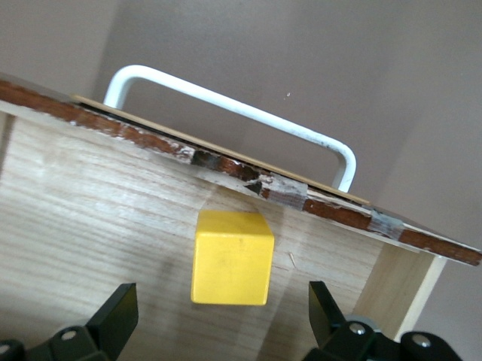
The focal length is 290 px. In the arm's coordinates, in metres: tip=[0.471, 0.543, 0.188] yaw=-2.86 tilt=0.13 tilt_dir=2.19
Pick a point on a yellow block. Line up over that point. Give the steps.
Yellow block: pixel (235, 241)
Spot straight below the gripper: (223, 275)
Offset right in the image ≈ 0.007 m
Offset up in the image ≈ 0.022 m
Image right, in the arm's axes = (cos(yaw), sin(yaw)) = (cos(-2.86), sin(-2.86)) = (-0.961, -0.278)
Image up, in the arm's axes = (-sin(yaw), cos(yaw)) = (0.278, -0.961)
Move = offset right × image right + offset up × image up = 0.007 × (-0.961, -0.278) + 0.022 × (0.278, -0.961) = (-0.001, -0.023) m
New position = tip + move = (0.471, 0.543) + (-0.001, -0.023) = (0.470, 0.520) m
Distance to move = √((-0.001)² + (-0.023)²) = 0.023 m
Lined up before the move (within 0.02 m)? 0.023 ≥ 0.02, so no
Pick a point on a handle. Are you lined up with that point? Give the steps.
Handle: pixel (126, 75)
Spot straight below the gripper: (223, 275)
Offset right in the image ≈ -0.055 m
Offset up in the image ≈ 0.118 m
Image right, in the arm's axes = (cos(yaw), sin(yaw)) = (cos(-2.86), sin(-2.86)) = (-0.961, -0.278)
Image up, in the arm's axes = (-sin(yaw), cos(yaw)) = (0.278, -0.961)
Move = offset right × image right + offset up × image up = -0.055 × (-0.961, -0.278) + 0.118 × (0.278, -0.961) = (0.086, -0.098) m
New position = tip + move = (0.471, 0.543) + (0.086, -0.098) = (0.557, 0.445) m
Distance to move = √(0.086² + (-0.098)²) = 0.130 m
Lined up (within 0.02 m)? 0.130 ≥ 0.02, so no
